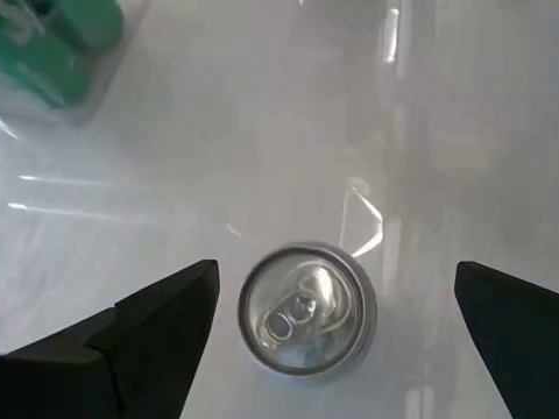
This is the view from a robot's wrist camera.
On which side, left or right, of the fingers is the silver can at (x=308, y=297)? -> From what I can see, left.
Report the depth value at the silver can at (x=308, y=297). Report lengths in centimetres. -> Around 14.8 cm.
